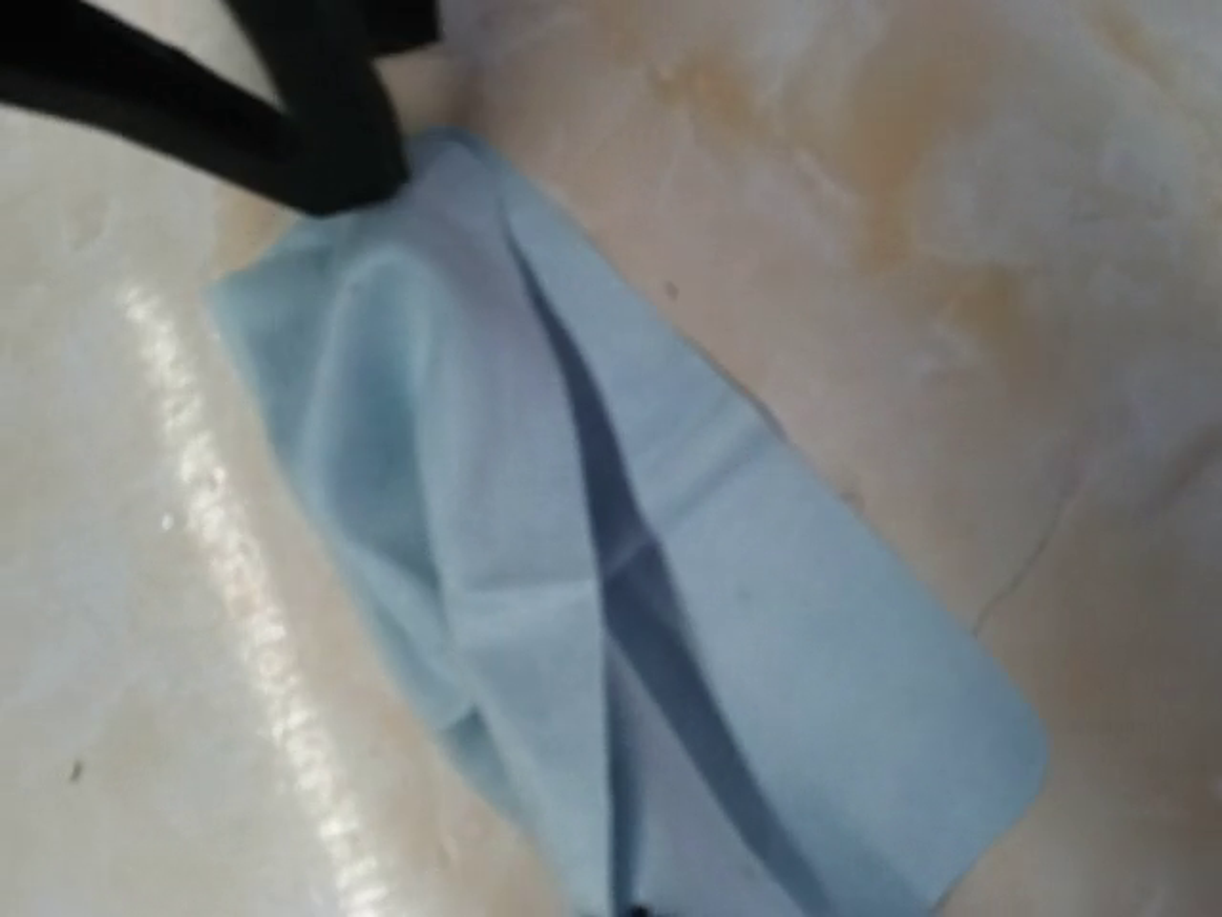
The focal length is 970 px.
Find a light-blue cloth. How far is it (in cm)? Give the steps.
Location: (659, 644)
Edges: (434, 728), (767, 421)
Apparent size = sqrt((767 - 434)^2 + (728 - 421)^2) = 453 px
Physical size: about 6.3 cm
Depth = focal length * physical size / apparent size = 970 * 6.3 / 453 = 13.5 cm
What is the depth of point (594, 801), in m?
0.101
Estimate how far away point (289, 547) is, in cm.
13.6
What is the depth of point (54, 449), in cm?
14.0
